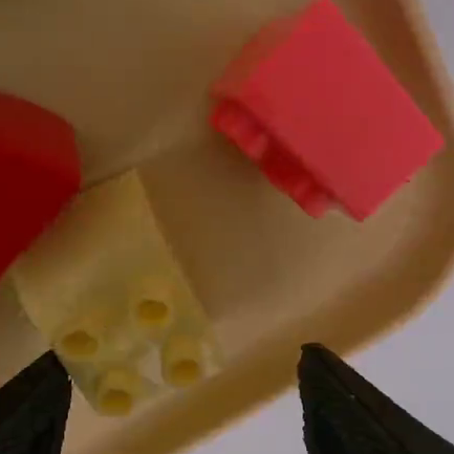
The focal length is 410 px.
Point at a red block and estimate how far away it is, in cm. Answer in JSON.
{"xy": [344, 111], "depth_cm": 6.4}
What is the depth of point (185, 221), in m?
0.101
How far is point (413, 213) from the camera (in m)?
0.105
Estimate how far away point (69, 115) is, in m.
0.090
